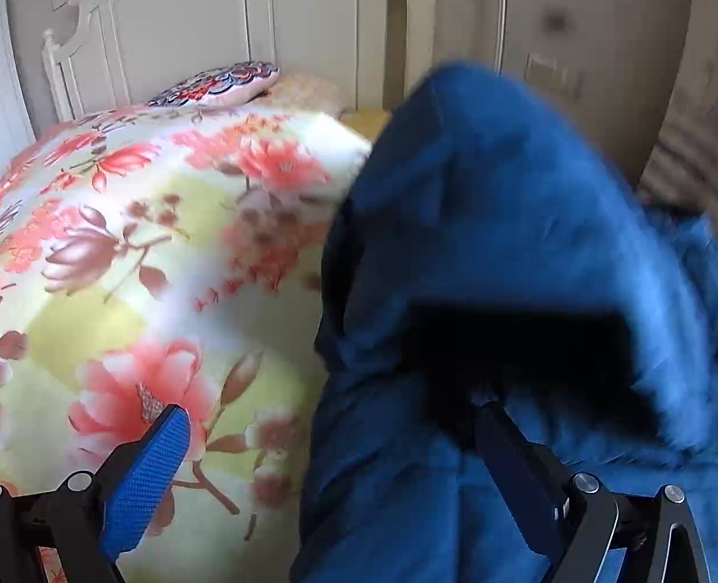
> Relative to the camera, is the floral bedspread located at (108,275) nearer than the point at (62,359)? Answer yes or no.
No
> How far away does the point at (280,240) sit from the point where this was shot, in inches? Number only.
9.0
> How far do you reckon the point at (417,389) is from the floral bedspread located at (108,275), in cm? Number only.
16.9
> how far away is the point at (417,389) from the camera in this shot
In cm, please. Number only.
13.1
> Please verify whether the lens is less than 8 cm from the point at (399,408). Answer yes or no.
No
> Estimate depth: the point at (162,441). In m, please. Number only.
0.084
